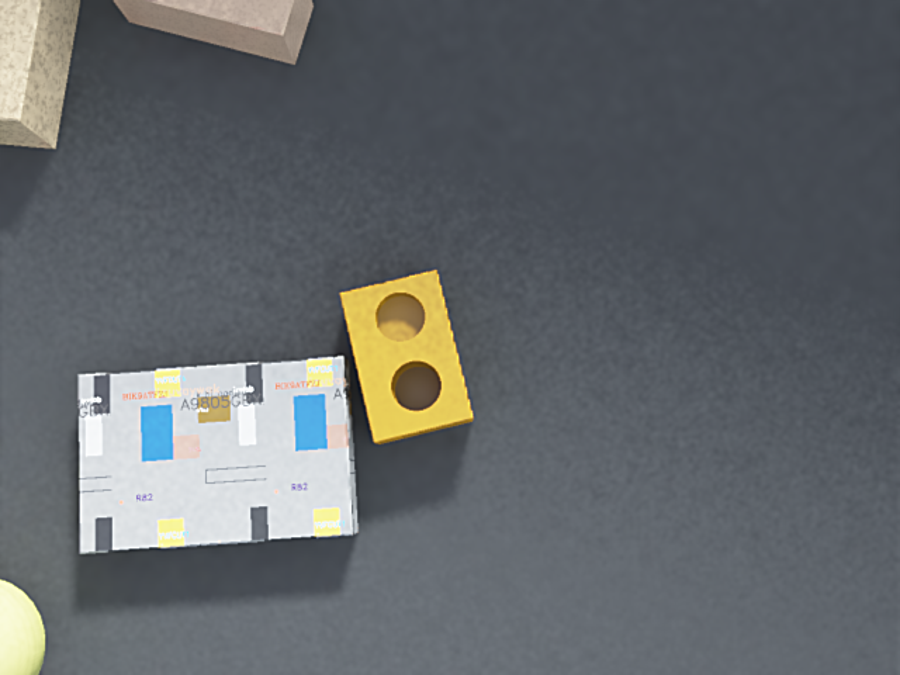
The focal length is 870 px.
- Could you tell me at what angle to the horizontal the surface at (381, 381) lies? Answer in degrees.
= 0
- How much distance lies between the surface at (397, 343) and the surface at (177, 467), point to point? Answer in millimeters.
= 101
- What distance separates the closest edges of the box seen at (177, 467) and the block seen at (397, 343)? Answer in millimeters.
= 5
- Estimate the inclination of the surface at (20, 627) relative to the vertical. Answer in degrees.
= 15
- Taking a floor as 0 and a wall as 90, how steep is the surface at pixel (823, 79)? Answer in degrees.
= 0
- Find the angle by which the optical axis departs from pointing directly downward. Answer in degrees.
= 8
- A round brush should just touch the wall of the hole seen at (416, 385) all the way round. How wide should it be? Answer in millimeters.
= 20
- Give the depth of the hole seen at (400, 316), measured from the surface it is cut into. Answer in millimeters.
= 9
